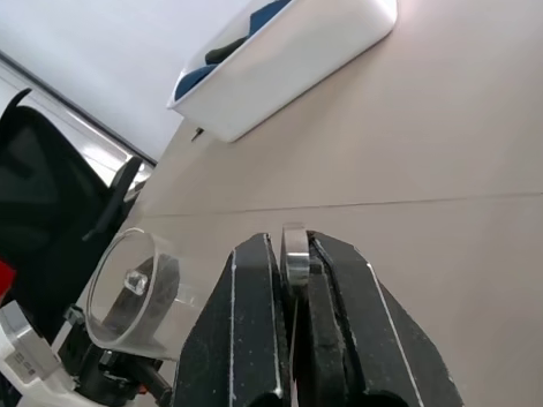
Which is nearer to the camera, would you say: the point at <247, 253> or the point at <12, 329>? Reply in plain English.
The point at <247, 253> is closest.

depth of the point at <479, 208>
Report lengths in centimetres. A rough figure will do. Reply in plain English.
23 cm.

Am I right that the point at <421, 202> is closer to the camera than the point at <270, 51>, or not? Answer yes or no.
Yes

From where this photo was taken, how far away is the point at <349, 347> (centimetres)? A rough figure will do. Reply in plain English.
Roughly 6 cm.

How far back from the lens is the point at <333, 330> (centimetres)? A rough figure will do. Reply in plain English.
Looks like 6 cm.

